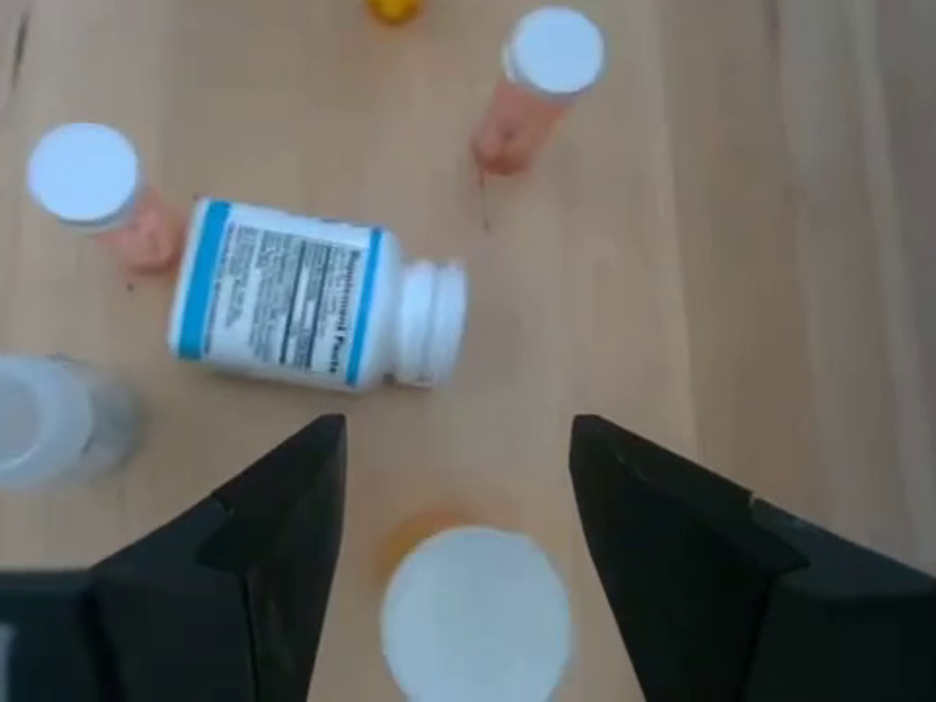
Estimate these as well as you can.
Operator: Is the fingertip distance to the white bottle at (307, 309) shorter than 10 cm?
Robot: yes
Operator: Tell me the gap between the fingertips and the pink bottle at (85, 176). Answer in cm. Digits only.
Robot: 11.7
